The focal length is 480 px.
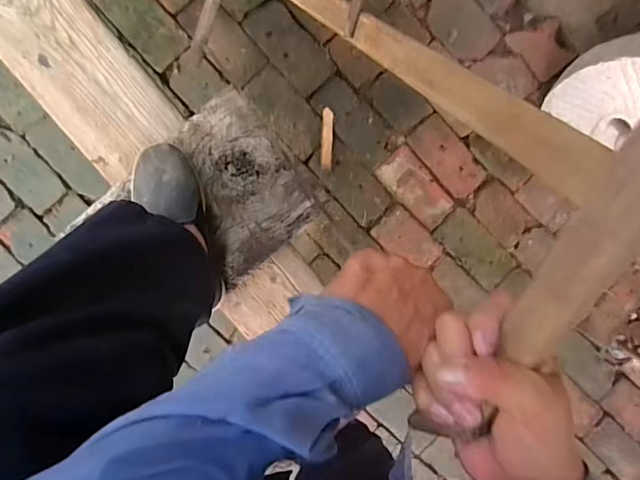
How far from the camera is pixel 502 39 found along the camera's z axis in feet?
3.967

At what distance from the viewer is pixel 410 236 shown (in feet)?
4.281

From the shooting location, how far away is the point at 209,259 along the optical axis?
68.6 cm

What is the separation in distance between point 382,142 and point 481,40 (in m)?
0.348

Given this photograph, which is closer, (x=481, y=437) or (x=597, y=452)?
(x=481, y=437)

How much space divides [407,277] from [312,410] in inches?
4.56

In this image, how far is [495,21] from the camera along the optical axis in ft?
3.940

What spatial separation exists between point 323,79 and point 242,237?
2.118ft

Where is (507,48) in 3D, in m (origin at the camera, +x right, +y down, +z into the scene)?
(0.472, -0.481, 1.215)

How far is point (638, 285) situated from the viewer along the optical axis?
1.404m

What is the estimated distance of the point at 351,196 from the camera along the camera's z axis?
1283 millimetres

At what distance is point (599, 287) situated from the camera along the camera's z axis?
0.263 meters

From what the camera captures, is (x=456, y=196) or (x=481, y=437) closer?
(x=481, y=437)

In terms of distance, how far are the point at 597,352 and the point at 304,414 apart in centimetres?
144.3

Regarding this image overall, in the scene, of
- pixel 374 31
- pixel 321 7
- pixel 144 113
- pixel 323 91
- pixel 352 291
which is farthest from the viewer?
pixel 323 91

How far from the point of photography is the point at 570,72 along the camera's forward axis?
3.490ft

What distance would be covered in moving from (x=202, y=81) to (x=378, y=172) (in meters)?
0.509

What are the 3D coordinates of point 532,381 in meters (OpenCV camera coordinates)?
(0.120, 0.080, 0.273)

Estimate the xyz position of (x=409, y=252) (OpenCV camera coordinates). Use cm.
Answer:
(24.3, 3.5, 131.1)

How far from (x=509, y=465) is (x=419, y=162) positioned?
1072 mm

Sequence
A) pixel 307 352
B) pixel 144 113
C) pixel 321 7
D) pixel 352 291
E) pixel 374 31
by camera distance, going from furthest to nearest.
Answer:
pixel 144 113, pixel 321 7, pixel 374 31, pixel 352 291, pixel 307 352

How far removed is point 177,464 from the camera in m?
0.244
